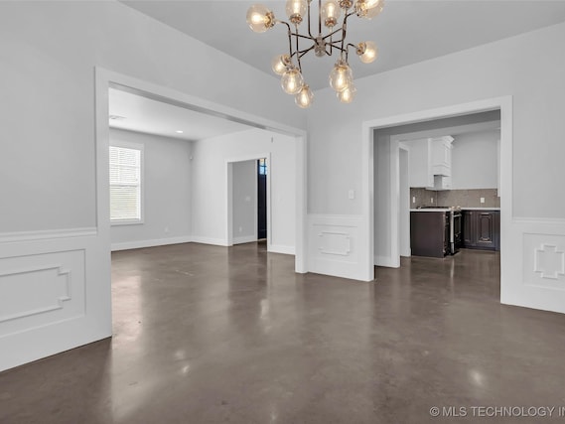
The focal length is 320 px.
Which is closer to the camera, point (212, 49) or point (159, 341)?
point (159, 341)

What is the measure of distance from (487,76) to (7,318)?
4798 millimetres

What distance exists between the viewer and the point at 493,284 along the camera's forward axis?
414 cm

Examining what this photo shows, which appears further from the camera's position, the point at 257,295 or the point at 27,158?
the point at 257,295

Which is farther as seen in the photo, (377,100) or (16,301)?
(377,100)

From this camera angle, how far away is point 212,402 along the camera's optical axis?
1.76 m

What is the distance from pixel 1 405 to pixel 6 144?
158 centimetres

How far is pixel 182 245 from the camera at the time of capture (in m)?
8.40

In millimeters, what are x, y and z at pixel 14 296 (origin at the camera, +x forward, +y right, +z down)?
(2249, -1804, 569)

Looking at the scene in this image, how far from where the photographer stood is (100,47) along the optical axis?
2.69 metres

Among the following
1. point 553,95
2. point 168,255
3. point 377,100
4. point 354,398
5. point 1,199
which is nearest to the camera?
point 354,398

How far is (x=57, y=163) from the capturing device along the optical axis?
244cm

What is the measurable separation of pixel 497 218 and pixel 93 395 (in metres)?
7.60

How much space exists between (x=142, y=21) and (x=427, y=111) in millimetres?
3224

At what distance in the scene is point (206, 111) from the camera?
3592mm

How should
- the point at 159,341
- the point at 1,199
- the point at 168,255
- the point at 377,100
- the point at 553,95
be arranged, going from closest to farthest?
1. the point at 1,199
2. the point at 159,341
3. the point at 553,95
4. the point at 377,100
5. the point at 168,255

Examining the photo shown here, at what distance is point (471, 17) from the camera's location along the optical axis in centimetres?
300

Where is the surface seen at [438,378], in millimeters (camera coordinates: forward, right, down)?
(1938, 952, 1017)

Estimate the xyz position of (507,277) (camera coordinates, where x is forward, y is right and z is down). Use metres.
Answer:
(3.39, 2.42, 0.70)

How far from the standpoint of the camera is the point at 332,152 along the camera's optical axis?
15.7ft

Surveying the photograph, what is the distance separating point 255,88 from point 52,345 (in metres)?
3.36

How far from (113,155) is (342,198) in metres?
5.63

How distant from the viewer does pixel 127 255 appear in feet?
22.5
